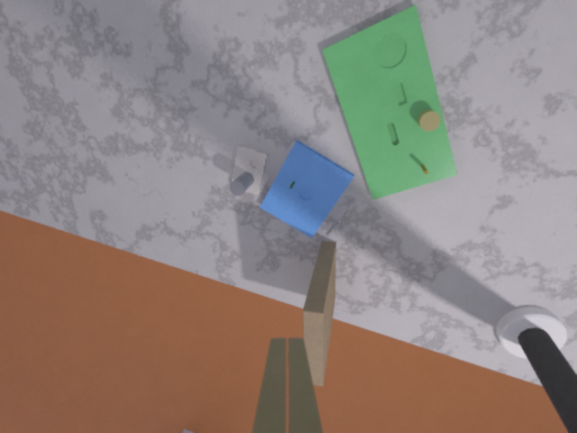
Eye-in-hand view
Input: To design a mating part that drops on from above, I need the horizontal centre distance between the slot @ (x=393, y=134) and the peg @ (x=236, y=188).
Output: 22.4 centimeters.
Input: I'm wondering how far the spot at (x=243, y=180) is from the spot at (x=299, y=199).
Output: 9.2 centimeters.
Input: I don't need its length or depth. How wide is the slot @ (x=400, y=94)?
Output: 1.1 centimeters.
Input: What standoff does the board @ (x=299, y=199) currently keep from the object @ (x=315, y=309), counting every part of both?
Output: 1.7 centimeters.
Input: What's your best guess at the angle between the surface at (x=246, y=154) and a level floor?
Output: 1°.
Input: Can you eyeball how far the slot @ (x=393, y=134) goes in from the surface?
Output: 0.6 centimeters.
